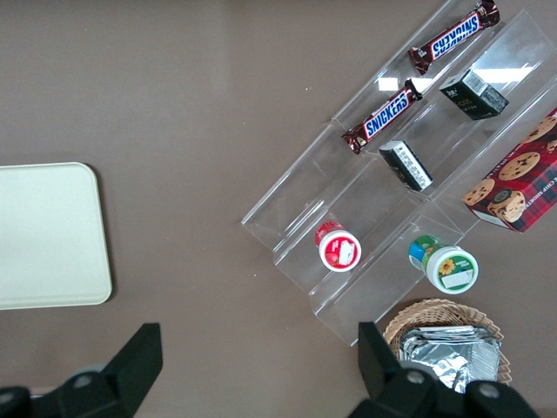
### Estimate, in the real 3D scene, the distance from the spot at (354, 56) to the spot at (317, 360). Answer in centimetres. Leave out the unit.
53.8

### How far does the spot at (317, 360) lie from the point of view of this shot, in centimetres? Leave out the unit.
64.2

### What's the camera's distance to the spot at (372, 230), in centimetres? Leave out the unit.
60.1

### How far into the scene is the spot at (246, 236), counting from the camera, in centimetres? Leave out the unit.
60.6

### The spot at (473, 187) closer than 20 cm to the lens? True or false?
False

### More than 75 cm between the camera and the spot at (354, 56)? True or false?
False

